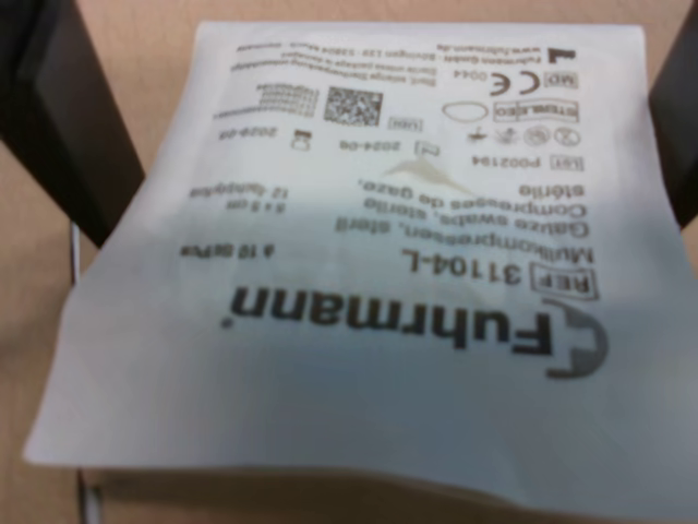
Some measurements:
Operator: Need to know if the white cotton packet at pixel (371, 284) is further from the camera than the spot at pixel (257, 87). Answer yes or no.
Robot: No.
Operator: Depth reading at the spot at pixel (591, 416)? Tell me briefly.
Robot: 6.6 cm or so.
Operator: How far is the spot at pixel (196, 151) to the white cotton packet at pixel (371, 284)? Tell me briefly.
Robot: approx 3.6 cm
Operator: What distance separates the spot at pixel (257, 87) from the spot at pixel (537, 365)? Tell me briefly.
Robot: ~6.0 cm
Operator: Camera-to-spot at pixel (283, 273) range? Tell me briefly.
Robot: Roughly 7.9 cm from the viewpoint.
